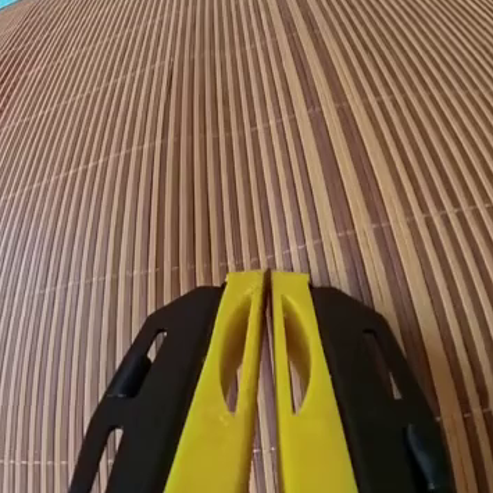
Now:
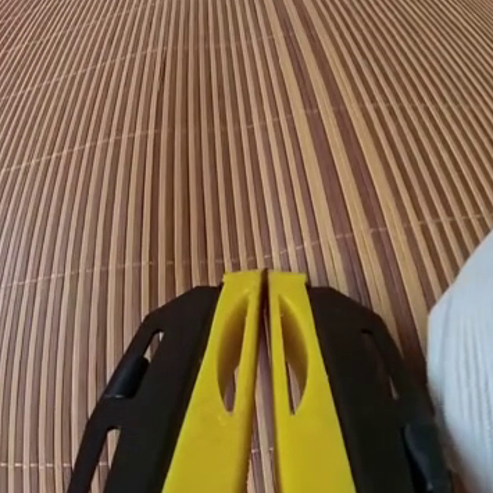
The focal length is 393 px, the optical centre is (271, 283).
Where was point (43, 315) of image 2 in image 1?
[61, 323]
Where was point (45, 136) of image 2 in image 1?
[63, 154]
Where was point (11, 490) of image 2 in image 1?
[31, 485]
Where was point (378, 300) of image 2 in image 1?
[380, 298]
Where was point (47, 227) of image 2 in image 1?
[65, 238]
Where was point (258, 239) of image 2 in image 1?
[262, 240]
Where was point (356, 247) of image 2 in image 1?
[358, 244]
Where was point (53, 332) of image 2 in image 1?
[69, 338]
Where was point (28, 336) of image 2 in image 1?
[47, 342]
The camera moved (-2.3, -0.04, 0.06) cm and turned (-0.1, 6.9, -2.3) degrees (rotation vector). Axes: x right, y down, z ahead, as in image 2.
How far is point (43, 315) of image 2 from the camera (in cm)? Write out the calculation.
Match in image 1: (61, 323)
Lens distortion: too large to triangulate
Estimated depth ≈ 18.6 cm
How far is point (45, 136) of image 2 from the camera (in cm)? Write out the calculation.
Match in image 1: (63, 154)
Lens distortion: too large to triangulate
Estimated depth ≈ 24.8 cm
